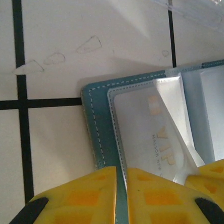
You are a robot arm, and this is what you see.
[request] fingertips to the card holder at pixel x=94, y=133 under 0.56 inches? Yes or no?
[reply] No
